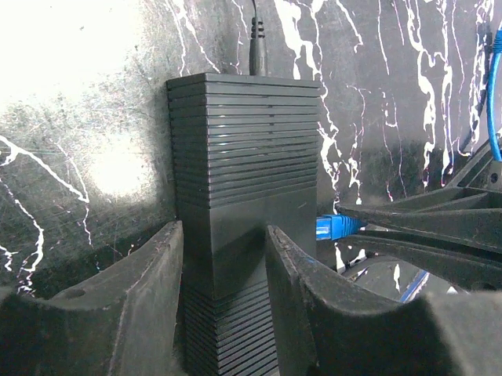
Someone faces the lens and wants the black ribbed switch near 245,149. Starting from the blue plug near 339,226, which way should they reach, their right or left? right
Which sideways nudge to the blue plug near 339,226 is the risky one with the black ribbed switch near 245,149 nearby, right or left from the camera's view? left
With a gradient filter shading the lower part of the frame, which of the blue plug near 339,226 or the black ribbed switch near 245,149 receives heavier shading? the blue plug
